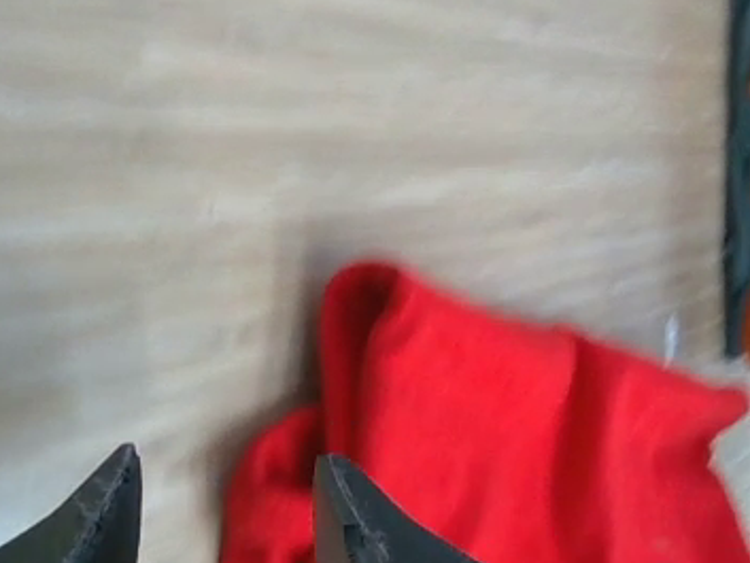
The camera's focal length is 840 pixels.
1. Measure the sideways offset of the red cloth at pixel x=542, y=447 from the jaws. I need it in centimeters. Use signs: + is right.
+10.1
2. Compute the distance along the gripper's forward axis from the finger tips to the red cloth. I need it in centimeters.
7.2
